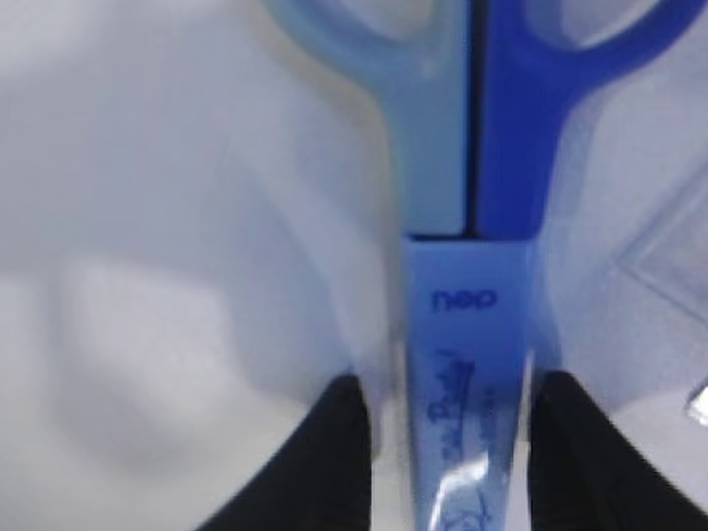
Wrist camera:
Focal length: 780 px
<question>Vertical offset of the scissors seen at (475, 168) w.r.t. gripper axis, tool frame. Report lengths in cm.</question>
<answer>Estimate: 4.1 centimeters up.</answer>
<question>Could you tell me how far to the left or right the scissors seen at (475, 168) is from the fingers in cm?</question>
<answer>Roughly 0.4 centimeters to the right.</answer>
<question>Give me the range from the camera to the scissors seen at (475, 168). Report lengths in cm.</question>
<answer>Roughly 9.7 centimeters from the viewpoint.</answer>
